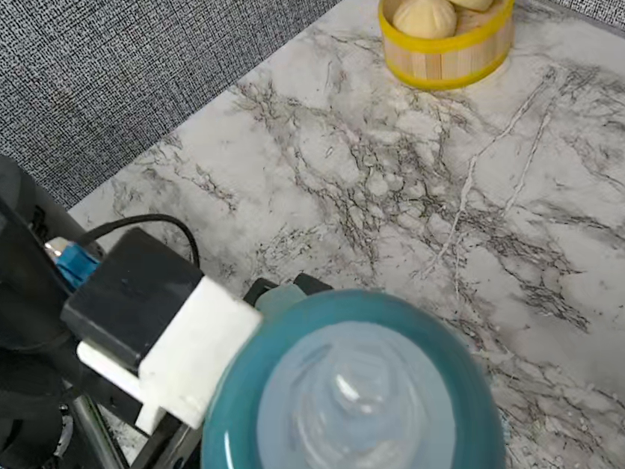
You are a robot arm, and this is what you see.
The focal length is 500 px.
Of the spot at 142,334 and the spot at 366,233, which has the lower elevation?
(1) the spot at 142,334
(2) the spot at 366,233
2
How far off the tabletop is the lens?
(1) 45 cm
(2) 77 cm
1
